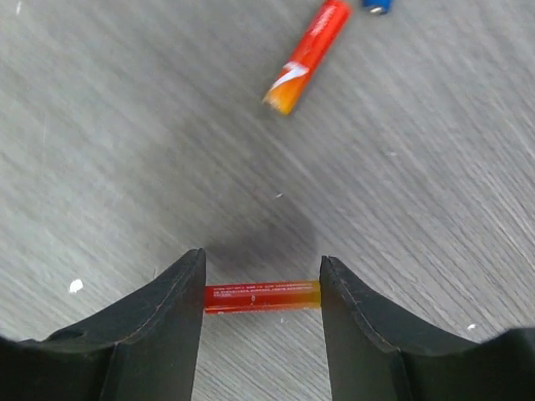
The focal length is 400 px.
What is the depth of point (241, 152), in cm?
15.0
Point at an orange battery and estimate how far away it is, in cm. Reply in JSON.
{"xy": [285, 92], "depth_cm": 13.9}
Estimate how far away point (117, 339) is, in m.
0.070
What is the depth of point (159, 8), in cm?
13.5
